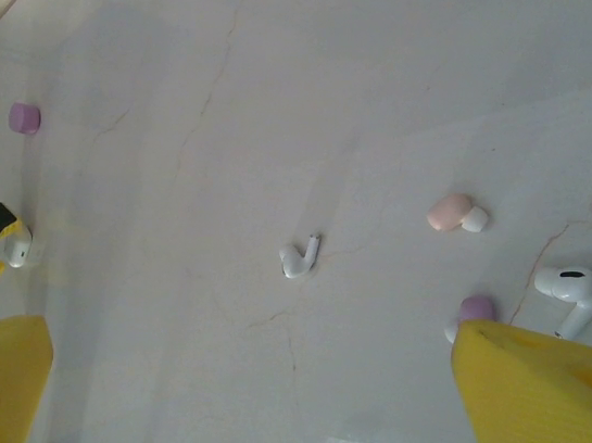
(1) If the pink bud @ 448,212 and the white stemmed earbud @ 298,255 are sorted by x with reverse=True, which ends up last, the pink bud @ 448,212 or the white stemmed earbud @ 298,255?
Solution: the white stemmed earbud
(2) In Hebrew reading order, which of the white stemmed earbud @ 298,255 or the pink bud @ 448,212 would be read last?
Solution: the white stemmed earbud
